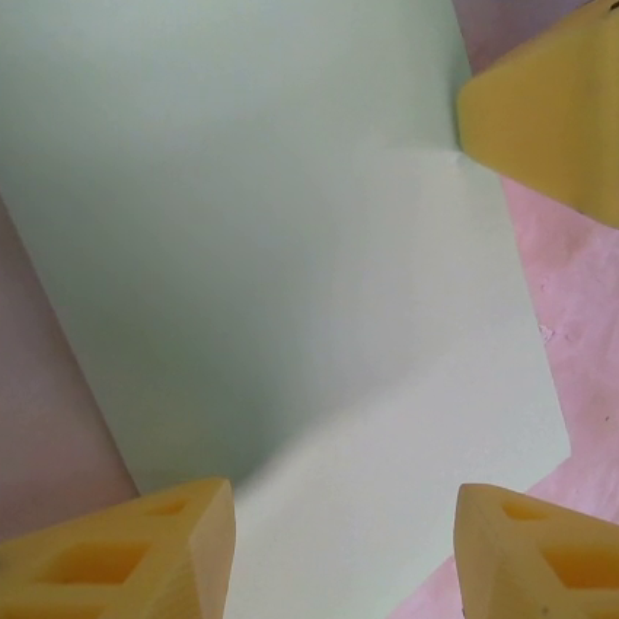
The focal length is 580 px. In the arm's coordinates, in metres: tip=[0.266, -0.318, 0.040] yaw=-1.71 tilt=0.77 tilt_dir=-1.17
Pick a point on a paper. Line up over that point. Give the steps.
Paper: at (271, 249)
Spot straight below the gripper: (261, 462)
Offset right in the picture ≈ 0.002 m
Offset up in the picture ≈ 0.042 m
Picture right, in the arm's axes = (cos(yaw), sin(yaw)) = (cos(-1.71), sin(-1.71)) = (-0.139, -0.990)
Picture up, in the arm's axes = (-sin(yaw), cos(yaw)) = (0.990, -0.139)
Move = offset right · picture right + offset up · picture up = 0.002 · (-0.139, -0.990) + 0.042 · (0.990, -0.139) = (0.041, -0.008) m
Goal = tip + move = (0.266, -0.318) + (0.041, -0.008) = (0.307, -0.326) m
Length of the move = √(0.041² + (-0.008)²) = 0.042 m
Already lined up (within 0.02 m)? 0.042 ≥ 0.02, so no
